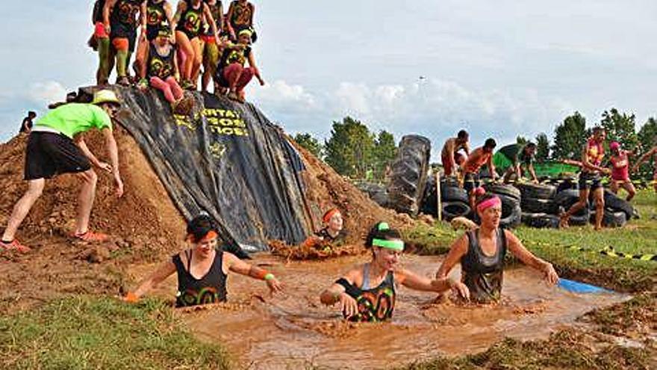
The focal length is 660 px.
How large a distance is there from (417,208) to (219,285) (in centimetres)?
939

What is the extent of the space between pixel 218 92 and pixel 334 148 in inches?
2018

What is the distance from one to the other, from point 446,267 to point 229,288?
248 centimetres

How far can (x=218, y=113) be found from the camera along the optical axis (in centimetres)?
1098

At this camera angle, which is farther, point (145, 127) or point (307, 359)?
point (145, 127)

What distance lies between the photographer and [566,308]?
6.37 m

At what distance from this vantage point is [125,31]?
34.3 feet

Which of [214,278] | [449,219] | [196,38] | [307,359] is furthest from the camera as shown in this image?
[449,219]

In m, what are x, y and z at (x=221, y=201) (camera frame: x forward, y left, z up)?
(10.05, 1.64, -0.25)

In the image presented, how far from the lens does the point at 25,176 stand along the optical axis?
25.6 ft

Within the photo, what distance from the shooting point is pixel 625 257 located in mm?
8484

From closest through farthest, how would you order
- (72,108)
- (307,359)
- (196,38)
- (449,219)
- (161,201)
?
1. (307,359)
2. (72,108)
3. (161,201)
4. (196,38)
5. (449,219)

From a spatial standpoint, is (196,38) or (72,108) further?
(196,38)

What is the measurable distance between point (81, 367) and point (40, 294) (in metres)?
2.40

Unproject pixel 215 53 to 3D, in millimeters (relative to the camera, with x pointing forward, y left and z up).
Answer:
(11711, 2016, 2342)

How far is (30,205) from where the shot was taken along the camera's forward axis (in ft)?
25.2

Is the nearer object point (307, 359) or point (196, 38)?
point (307, 359)

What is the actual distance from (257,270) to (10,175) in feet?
19.4

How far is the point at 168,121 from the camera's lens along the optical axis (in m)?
10.3

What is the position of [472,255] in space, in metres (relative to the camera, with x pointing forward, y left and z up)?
(6.33, -1.38, -0.68)

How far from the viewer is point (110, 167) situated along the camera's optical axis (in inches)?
344

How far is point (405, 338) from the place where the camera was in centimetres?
518

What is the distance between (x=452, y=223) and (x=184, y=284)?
321 inches
